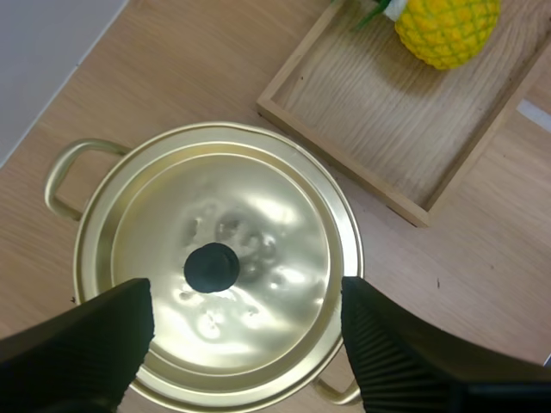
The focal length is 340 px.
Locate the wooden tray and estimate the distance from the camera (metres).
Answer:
[370, 129], 0.265 metres

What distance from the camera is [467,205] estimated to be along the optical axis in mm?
269

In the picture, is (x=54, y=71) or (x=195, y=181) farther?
(x=54, y=71)

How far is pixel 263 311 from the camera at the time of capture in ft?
0.64

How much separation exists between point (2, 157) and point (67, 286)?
11.9 cm

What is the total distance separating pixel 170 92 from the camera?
27.8cm

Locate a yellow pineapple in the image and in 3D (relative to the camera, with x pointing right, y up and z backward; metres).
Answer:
(445, 27), at (0.107, 0.117, -0.217)

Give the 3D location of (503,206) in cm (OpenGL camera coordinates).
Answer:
(17.9, -0.1, -26.8)

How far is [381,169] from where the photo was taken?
26.3 centimetres

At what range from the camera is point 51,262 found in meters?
0.27

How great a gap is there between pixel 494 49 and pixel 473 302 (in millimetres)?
204

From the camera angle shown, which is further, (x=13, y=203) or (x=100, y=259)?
(x=13, y=203)

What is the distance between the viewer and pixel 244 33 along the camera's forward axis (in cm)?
28.0

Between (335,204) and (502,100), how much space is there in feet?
0.58

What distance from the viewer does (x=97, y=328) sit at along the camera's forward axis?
8.3cm

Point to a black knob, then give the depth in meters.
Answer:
(213, 267), 0.170 meters

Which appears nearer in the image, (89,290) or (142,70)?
(89,290)

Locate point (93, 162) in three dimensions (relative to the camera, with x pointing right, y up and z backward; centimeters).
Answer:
(-15.6, 3.6, -27.6)

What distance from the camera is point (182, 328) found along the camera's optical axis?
19.9 centimetres

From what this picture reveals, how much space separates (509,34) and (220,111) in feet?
0.79
